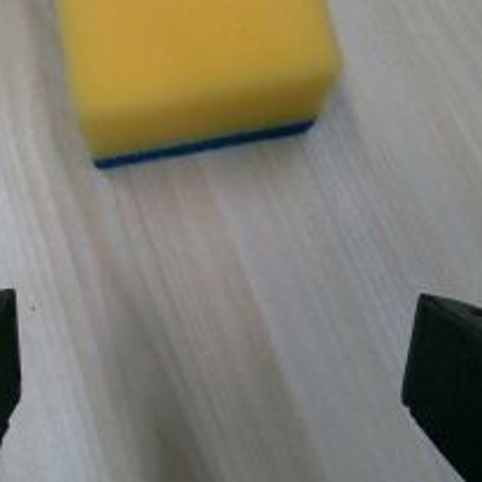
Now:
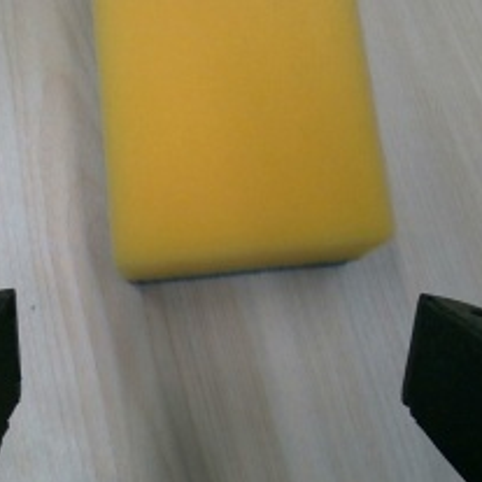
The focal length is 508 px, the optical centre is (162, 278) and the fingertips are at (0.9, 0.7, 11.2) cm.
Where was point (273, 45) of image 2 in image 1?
out of view
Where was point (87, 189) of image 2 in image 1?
[49, 90]
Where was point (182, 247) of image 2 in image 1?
[140, 92]
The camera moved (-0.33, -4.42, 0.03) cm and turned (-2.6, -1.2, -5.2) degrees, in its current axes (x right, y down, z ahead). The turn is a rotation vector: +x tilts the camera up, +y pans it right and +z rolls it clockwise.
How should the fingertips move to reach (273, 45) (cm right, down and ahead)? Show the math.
Match in image 1: out of view, so can't triangulate
Depth ≈ 12.8 cm
Right of the camera = (x - centre x) * depth / focal length = (273 - 162) * 12.8 / 508 = 2.8 cm
Down from the camera = (y - centre y) * depth / focal length = (45 - 278) * 12.8 / 508 = -5.9 cm
Offset = (right, down, depth) - fingertips = (2.8, -5.9, 12.8) - (0.9, 0.7, 11.2) = (1.9, -6.6, 1.6) cm
Would the fingertips close on that exact spot? no
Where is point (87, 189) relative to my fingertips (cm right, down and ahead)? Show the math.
Match in image 1: (49, 90)
Lens distortion: small
With the camera's turn undone = (49, 90) rotated by (2.6, 1.2, 5.2) degrees = (77, 55)
Disparity in y = 55 - 189 = -134 px
Pixels from centre = 55 - 278 = -223 px
Depth = (focal length * move down - pixels from centre * move ahead) / disparity = (508 * (-4.42) - (-223) * 0.03) / (-134) = (-2245.36 - (-6.69)) / (-134) = -2238.67 / (-134) = 16.7 cm
Right of the camera = (x - centre x) * depth / focal length = (87 - 162) * 16.7 / 508 = -2.5 cm
Down from the camera = (y - centre y) * depth / focal length = (189 - 278) * 16.7 / 508 = -2.9 cm
Offset = (right, down, depth) - fingertips = (-2.5, -2.9, 16.7) - (0.9, 0.7, 11.2) = (-3.4, -3.6, 5.5) cm
Would the fingertips close on that exact spot? no
